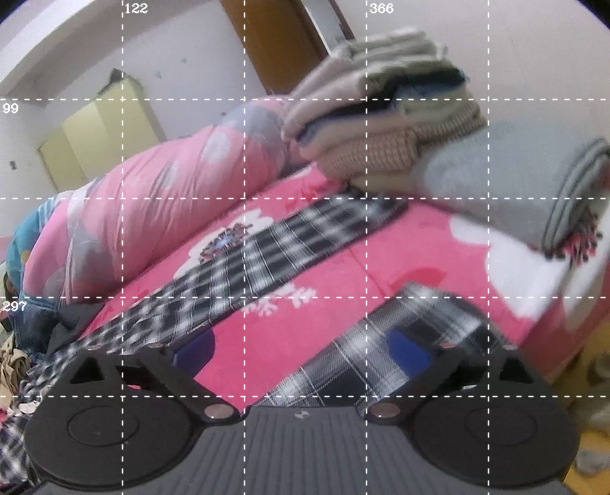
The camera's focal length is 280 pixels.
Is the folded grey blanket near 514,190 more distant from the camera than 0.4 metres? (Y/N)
N.

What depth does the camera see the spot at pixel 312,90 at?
0.384 metres.

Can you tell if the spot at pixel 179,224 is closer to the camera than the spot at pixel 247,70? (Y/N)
Y.

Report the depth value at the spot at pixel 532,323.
0.155 metres.

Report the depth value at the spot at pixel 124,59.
1.719 metres.

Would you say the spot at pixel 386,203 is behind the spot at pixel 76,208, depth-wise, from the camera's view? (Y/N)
N.

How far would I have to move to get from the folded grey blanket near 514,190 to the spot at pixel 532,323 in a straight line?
0.135 metres.

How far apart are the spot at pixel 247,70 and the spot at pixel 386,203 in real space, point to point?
2.391 metres.

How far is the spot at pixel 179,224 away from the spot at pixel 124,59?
2.393 metres.

